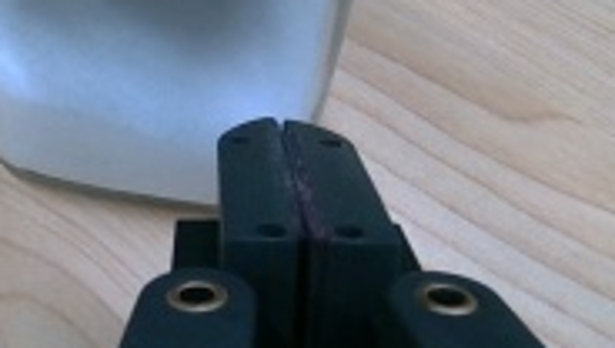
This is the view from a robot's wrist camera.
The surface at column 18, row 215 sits 14.4 centimetres from the camera.
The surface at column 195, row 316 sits 6.9 centimetres from the camera.
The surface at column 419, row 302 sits 7.3 centimetres from the camera.
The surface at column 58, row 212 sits 14.6 centimetres from the camera.
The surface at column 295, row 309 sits 8.4 centimetres from the camera.
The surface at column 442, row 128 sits 17.9 centimetres from the camera.
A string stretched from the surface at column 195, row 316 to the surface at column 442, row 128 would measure 12.1 centimetres.
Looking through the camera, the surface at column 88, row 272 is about 13.9 centimetres away.
